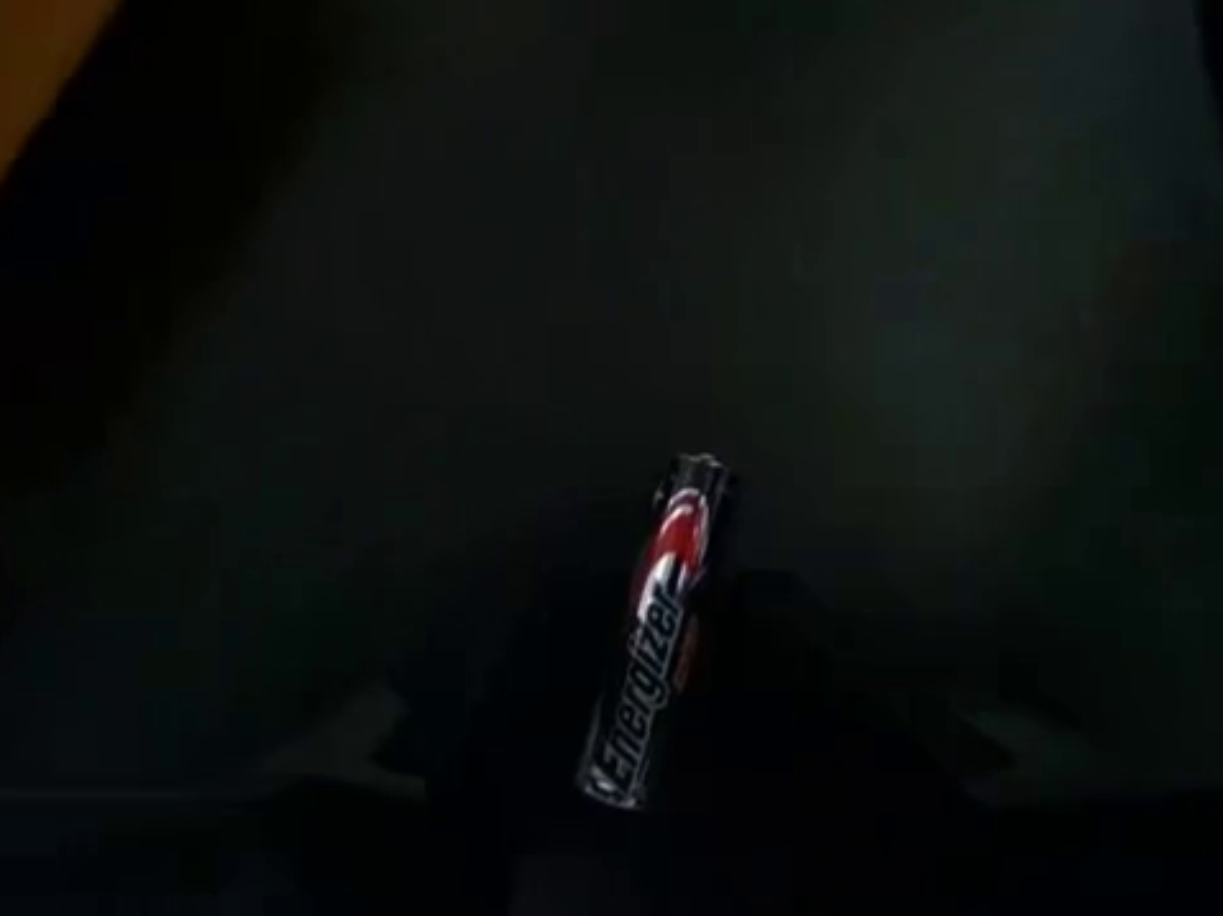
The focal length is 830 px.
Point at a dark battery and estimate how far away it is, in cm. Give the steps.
Pixel: (635, 712)
Edges: (612, 807), (707, 456)
Apparent span = √((707 − 612)² + (807 − 456)²) = 364 px
Physical span ≈ 4.3 cm
Distance from the camera = focal length × physical span ÷ apparent span = 830 × 4.3 ÷ 364 = 9.8 cm
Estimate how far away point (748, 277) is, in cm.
11.0
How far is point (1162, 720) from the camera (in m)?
0.099
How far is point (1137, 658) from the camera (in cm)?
10.0
